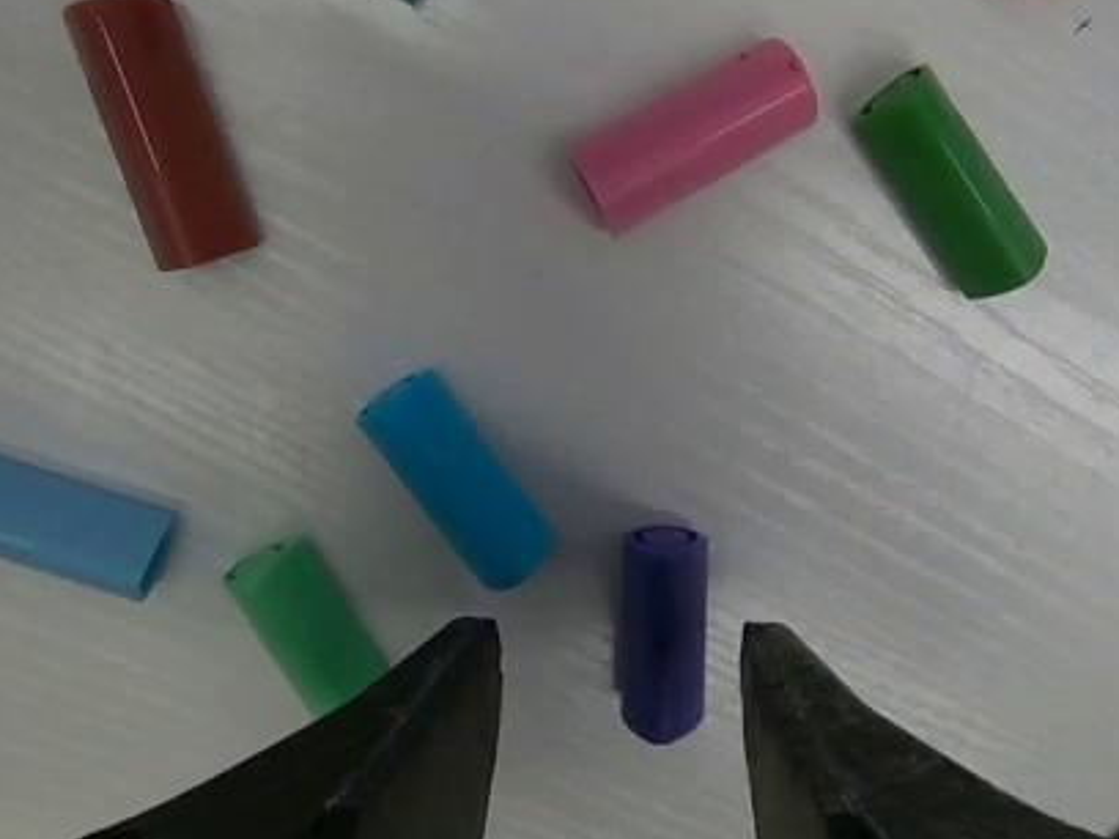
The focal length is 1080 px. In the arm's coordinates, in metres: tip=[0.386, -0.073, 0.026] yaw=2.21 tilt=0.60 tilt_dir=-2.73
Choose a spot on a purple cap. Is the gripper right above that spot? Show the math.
Purple cap: at (665, 631)
Where the gripper would land: (613, 622)
Offset right in the picture ≈ 0.007 m
Offset up in the picture ≈ -0.002 m
Picture right, in the arm's axes = (cos(yaw), sin(yaw)) = (cos(2.21), sin(2.21)) = (-0.597, 0.803)
Picture up, in the arm's axes = (-sin(yaw), cos(yaw)) = (-0.803, -0.597)
Move = offset right × picture right + offset up × picture up = 0.007 × (-0.597, 0.803) + (-0.002) × (-0.803, -0.597) = (-0.003, 0.007) m
Target = tip + move = (0.386, -0.073) + (-0.003, 0.007) = (0.383, -0.066) m
Distance to move = √((-0.003)² + 0.007²) = 0.008 m
Lined up (within 0.02 m)? 0.008 < 0.02, so yes
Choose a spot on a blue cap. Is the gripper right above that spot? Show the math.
Blue cap: at (453, 478)
Where the gripper would land: (613, 622)
Offset right in the picture ≈ -0.020 m
Offset up in the picture ≈ 0.023 m
Picture right, in the arm's axes = (cos(yaw), sin(yaw)) = (cos(2.21), sin(2.21)) = (-0.597, 0.803)
Picture up, in the arm's axes = (-sin(yaw), cos(yaw)) = (-0.803, -0.597)
Move = offset right × picture right + offset up × picture up = -0.020 × (-0.597, 0.803) + 0.023 × (-0.803, -0.597) = (-0.007, -0.030) m
Target = tip + move = (0.386, -0.073) + (-0.007, -0.030) = (0.379, -0.103) m
Distance to move = √((-0.007)² + (-0.030)²) = 0.031 m
Lined up (within 0.02 m)? 0.031 ≥ 0.02, so no
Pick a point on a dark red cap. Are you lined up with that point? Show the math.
Dark red cap: at (163, 124)
Where the gripper would land: (613, 622)
Offset right in the picture ≈ -0.052 m
Offset up in the picture ≈ 0.067 m
Picture right, in the arm's axes = (cos(yaw), sin(yaw)) = (cos(2.21), sin(2.21)) = (-0.597, 0.803)
Picture up, in the arm's axes = (-sin(yaw), cos(yaw)) = (-0.803, -0.597)
Move = offset right × picture right + offset up × picture up = -0.052 × (-0.597, 0.803) + 0.067 × (-0.803, -0.597) = (-0.023, -0.082) m
Target = tip + move = (0.386, -0.073) + (-0.023, -0.082) = (0.363, -0.155) m
Distance to move = √((-0.023)² + (-0.082)²) = 0.085 m
Lined up (within 0.02 m)? 0.085 ≥ 0.02, so no
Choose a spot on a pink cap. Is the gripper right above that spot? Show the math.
Pink cap: at (692, 130)
Where the gripper would land: (613, 622)
Offset right in the picture ≈ 0.011 m
Offset up in the picture ≈ 0.067 m
Picture right, in the arm's axes = (cos(yaw), sin(yaw)) = (cos(2.21), sin(2.21)) = (-0.597, 0.803)
Picture up, in the arm's axes = (-sin(yaw), cos(yaw)) = (-0.803, -0.597)
Move = offset right × picture right + offset up × picture up = 0.011 × (-0.597, 0.803) + 0.067 × (-0.803, -0.597) = (-0.060, -0.031) m
Target = tip + move = (0.386, -0.073) + (-0.060, -0.031) = (0.326, -0.104) m
Distance to move = √((-0.060)² + (-0.031)²) = 0.068 m
Lined up (within 0.02 m)? 0.068 ≥ 0.02, so no
